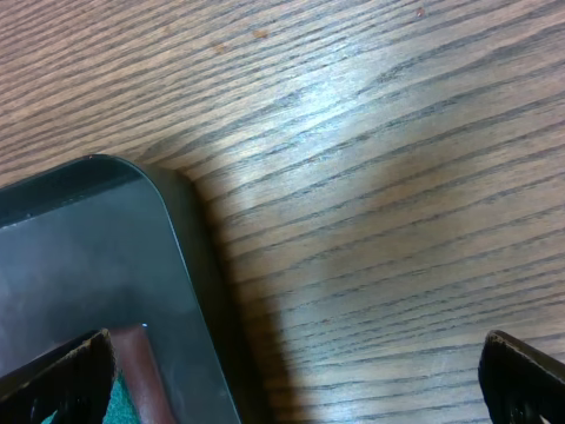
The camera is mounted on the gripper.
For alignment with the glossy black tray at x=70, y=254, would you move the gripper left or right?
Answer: Left.
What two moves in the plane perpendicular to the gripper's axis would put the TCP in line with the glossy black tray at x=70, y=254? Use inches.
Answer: 4.4 inches to the left; 1.0 inches down.
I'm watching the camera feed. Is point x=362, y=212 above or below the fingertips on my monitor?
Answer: Above.
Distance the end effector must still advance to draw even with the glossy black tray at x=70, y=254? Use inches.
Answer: Approx. 3.5 inches.
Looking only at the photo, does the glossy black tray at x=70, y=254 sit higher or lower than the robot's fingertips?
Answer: Higher.
